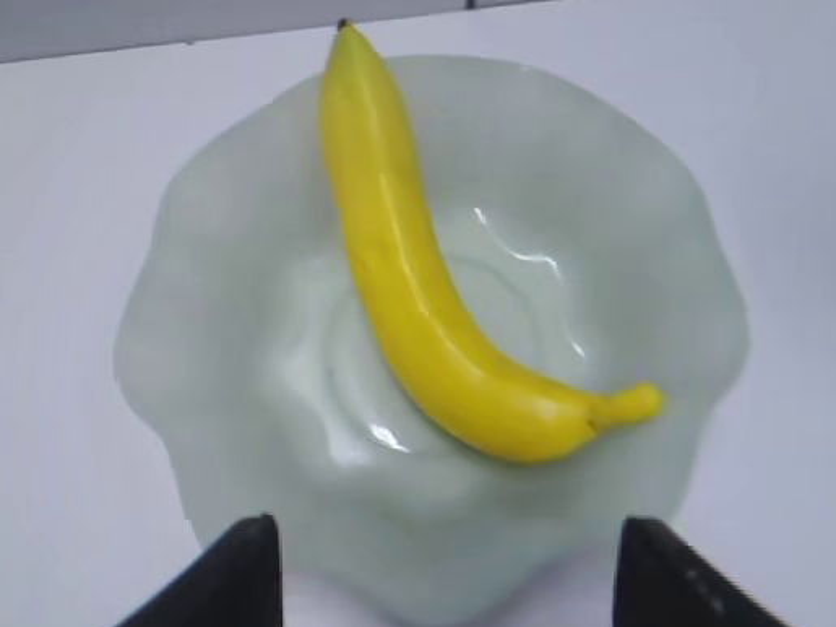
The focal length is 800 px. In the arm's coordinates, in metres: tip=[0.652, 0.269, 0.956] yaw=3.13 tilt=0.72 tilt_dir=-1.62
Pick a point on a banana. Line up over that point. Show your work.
Banana: at (505, 410)
Going straight down, the gripper lands at: (423, 612)
Gap right in the picture ≈ 0.028 m
Gap up in the picture ≈ 0.068 m
Picture right, in the arm's axes = (cos(yaw), sin(yaw)) = (cos(3.13), sin(3.13)) = (-1.000, 0.012)
Picture up, in the arm's axes = (-sin(yaw), cos(yaw)) = (-0.012, -1.000)
Move = gap right × picture right + gap up × picture up = 0.028 × (-1.000, 0.012) + 0.068 × (-0.012, -1.000) = (-0.029, -0.068) m
Target = tip + move = (0.652, 0.269) + (-0.029, -0.068) = (0.623, 0.201) m
Distance to move = √((-0.029)² + (-0.068)²) = 0.074 m
Already lined up (within 0.02 m)? 0.074 ≥ 0.02, so no
